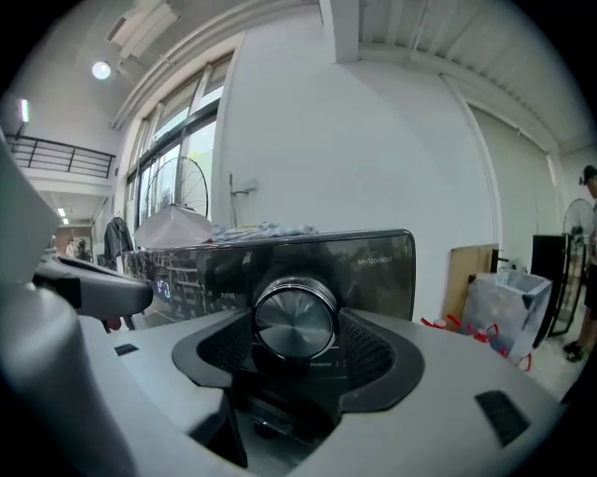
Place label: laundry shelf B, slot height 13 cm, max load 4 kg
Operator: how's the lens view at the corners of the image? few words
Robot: dark, fisheye vignetting
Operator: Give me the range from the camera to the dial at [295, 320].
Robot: From the viewpoint of this photo, the dial at [295, 320] is 8.6 centimetres away.
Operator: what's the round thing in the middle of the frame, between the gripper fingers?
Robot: a silver control knob
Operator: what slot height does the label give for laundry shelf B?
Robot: The label gives a slot height of 13 cm.
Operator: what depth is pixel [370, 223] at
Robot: The picture puts pixel [370, 223] at a depth of 77.9 centimetres.
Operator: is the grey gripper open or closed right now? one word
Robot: Open
